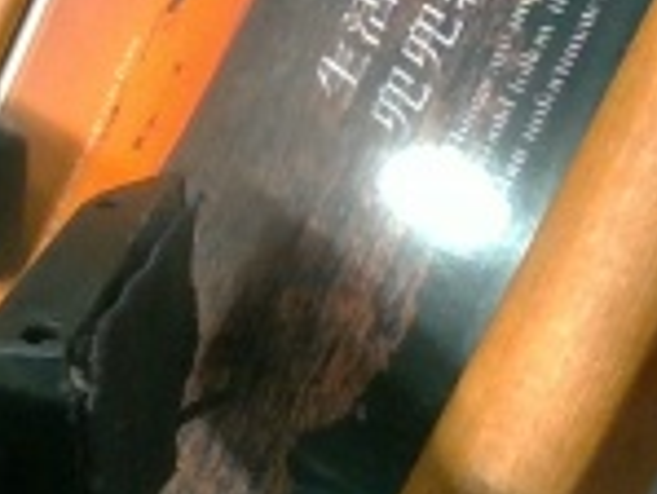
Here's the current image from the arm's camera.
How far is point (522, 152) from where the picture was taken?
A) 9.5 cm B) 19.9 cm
A)
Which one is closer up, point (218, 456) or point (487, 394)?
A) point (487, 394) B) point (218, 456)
A)
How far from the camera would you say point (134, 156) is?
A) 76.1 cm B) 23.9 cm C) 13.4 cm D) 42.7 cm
C)
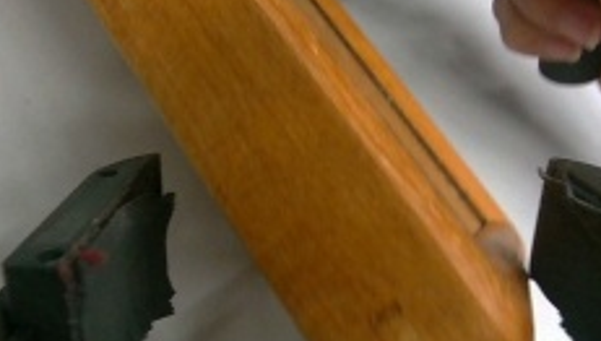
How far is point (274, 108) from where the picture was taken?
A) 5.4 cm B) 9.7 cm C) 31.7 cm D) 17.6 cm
B)
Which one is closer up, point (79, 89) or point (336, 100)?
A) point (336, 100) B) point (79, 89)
A)
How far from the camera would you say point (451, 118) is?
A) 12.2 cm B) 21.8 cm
B)
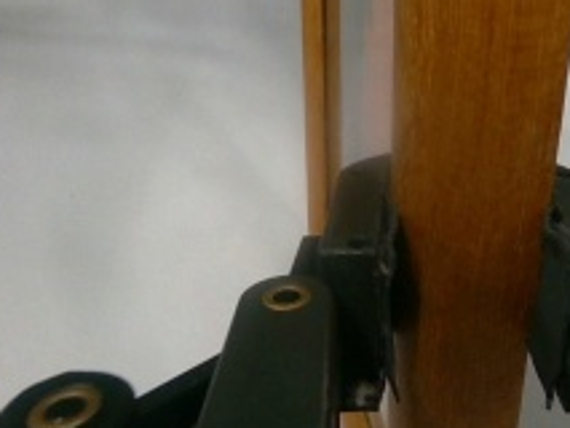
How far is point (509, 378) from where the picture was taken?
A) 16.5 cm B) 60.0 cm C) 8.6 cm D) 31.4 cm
C)
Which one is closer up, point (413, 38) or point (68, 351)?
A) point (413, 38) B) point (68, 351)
A)
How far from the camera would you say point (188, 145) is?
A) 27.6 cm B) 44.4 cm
A)
